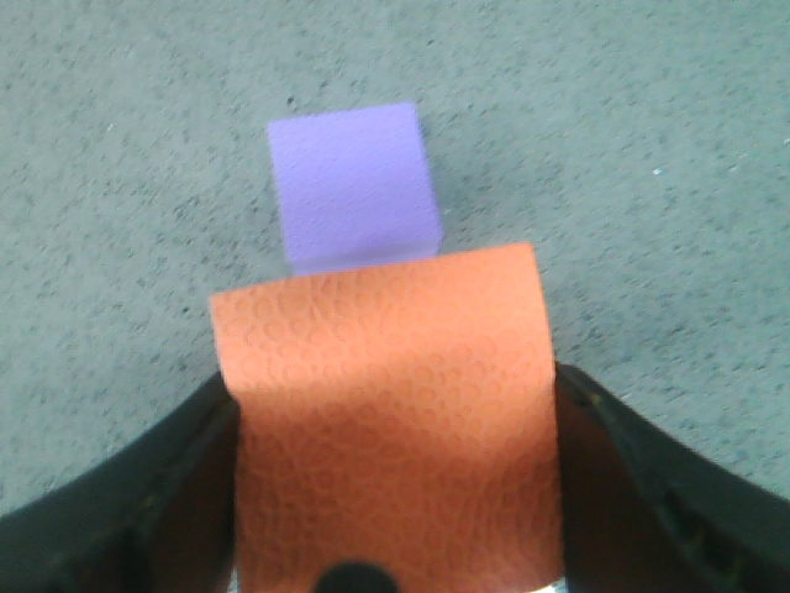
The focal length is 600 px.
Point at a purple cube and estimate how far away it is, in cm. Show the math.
Position in the image: (352, 176)
Endpoints: (279, 199), (430, 177)
Apparent size = √((430 − 279)² + (199 − 177)²) = 153 px
True size ≈ 5.9 cm
Distance = focal length × true size / apparent size = 600 × 5.9 / 153 = 23.1 cm
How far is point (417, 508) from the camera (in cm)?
10.1
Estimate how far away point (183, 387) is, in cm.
27.1
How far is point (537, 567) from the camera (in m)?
0.103
